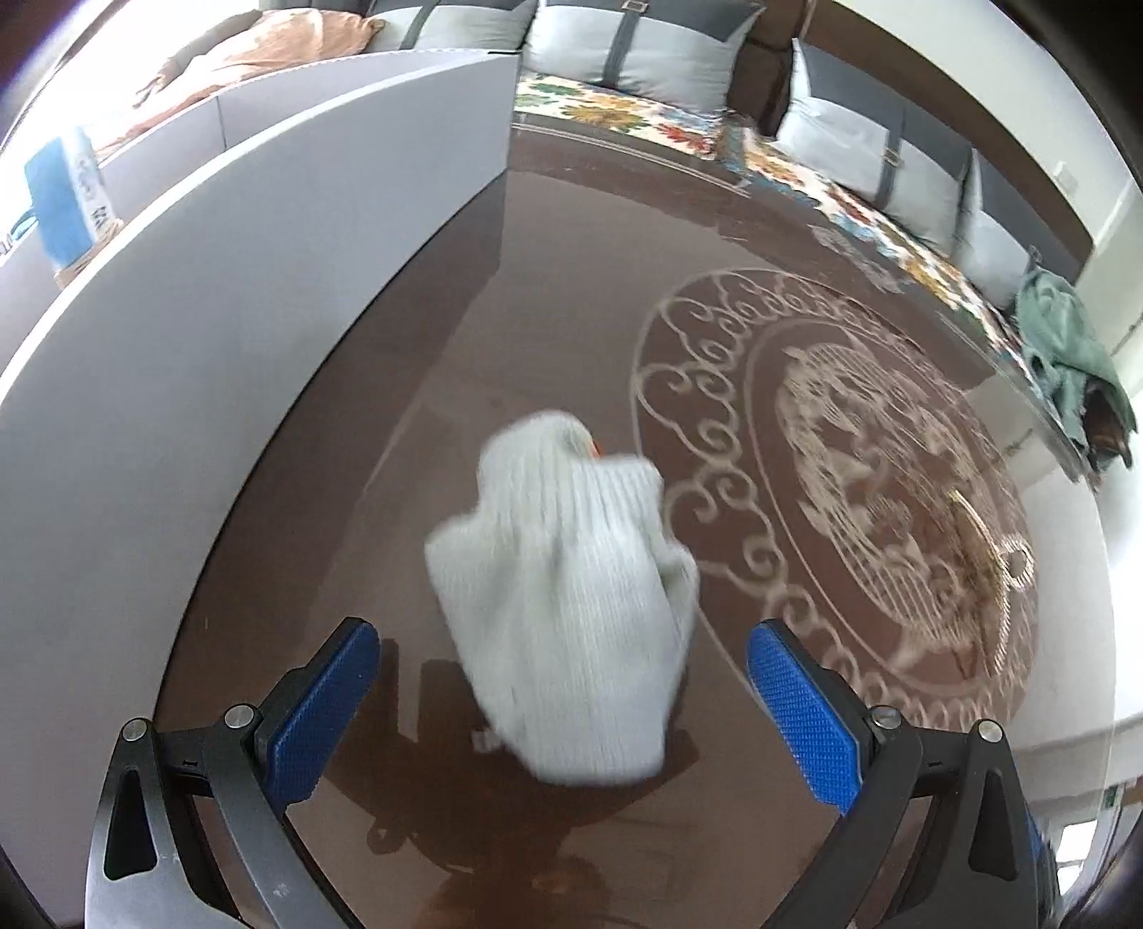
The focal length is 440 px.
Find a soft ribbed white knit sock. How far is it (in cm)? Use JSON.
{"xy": [571, 608], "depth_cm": 9.9}
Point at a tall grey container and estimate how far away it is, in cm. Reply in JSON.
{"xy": [213, 356], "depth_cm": 10.3}
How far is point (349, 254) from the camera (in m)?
0.158
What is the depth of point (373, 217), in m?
0.163
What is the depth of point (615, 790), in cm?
11.1
